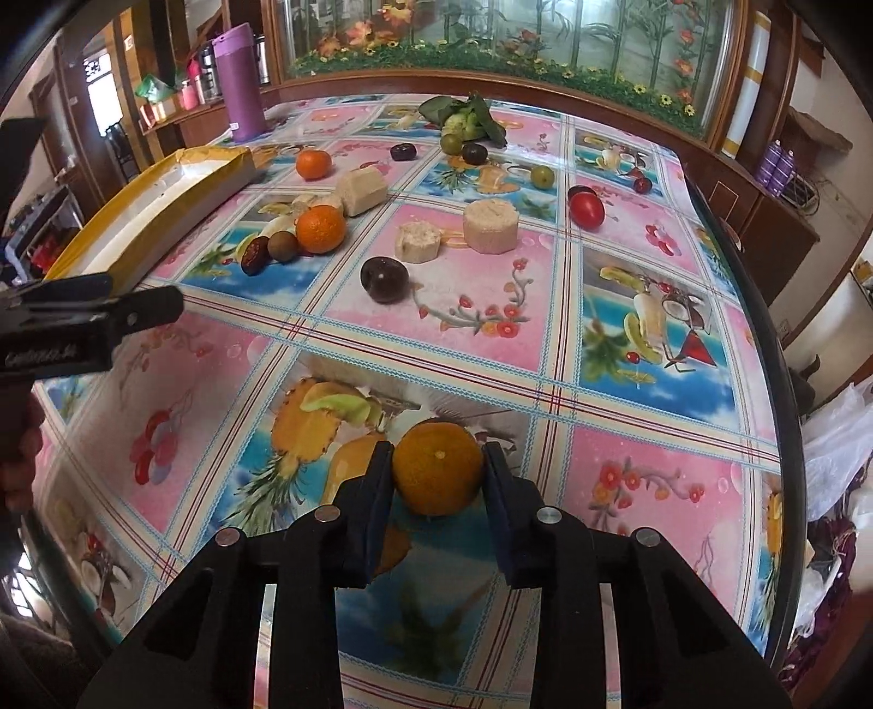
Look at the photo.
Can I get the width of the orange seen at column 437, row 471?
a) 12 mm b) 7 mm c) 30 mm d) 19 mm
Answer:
c
